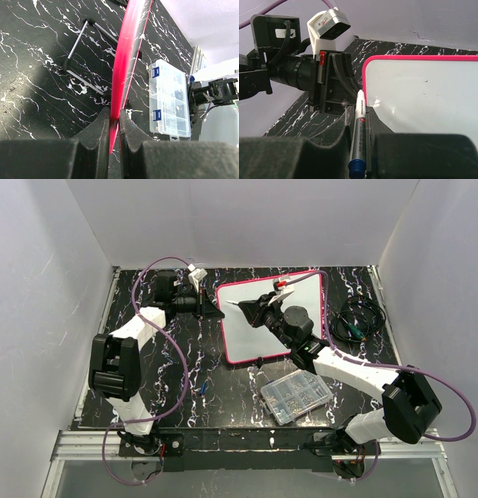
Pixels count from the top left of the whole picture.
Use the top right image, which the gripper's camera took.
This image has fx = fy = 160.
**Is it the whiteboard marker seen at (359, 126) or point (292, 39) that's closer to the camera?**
The whiteboard marker seen at (359, 126).

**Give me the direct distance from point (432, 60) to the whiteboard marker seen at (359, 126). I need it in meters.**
0.111 m.

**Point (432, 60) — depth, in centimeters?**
16.9 cm.

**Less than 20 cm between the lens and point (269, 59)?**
No.

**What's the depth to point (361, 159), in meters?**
0.089 m.

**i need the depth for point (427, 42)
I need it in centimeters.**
57.5 cm.

